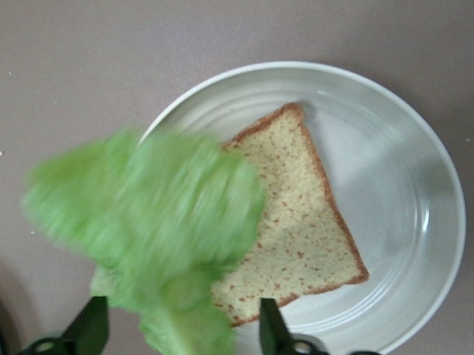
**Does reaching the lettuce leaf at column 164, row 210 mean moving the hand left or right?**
It's left for the lettuce leaf at column 164, row 210.

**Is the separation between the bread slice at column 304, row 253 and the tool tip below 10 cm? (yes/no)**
Yes.

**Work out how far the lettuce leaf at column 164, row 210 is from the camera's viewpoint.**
Somewhere near 16.7 cm.

